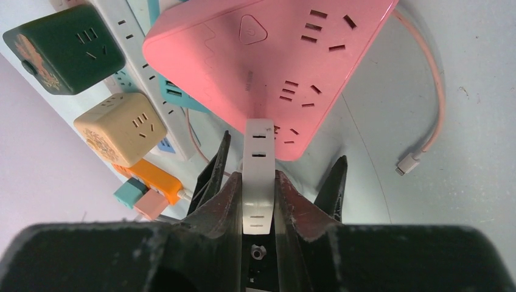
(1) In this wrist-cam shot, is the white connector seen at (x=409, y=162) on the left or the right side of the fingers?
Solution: right
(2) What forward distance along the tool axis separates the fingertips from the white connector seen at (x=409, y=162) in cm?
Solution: 2.9
